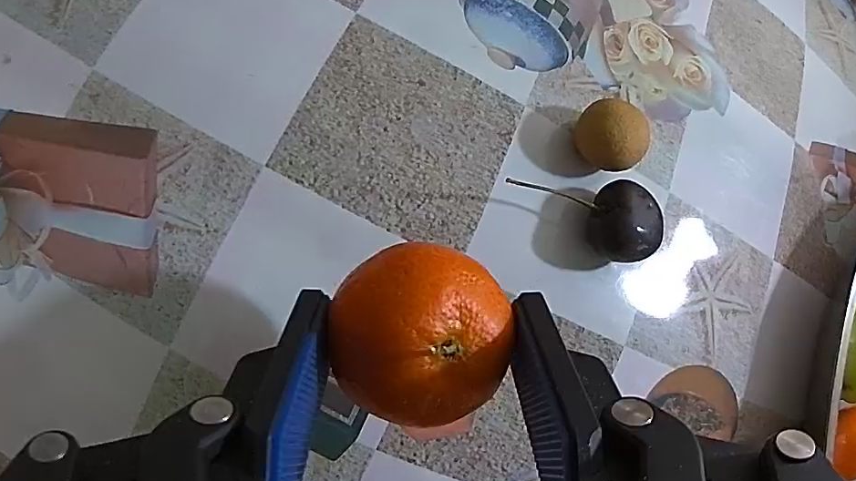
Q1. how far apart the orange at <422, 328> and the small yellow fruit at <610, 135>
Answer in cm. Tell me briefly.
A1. About 10.4 centimetres.

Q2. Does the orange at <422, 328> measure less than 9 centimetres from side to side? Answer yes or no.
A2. Yes.

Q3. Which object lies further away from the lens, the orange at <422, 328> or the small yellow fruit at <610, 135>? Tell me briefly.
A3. The small yellow fruit sits farther back.

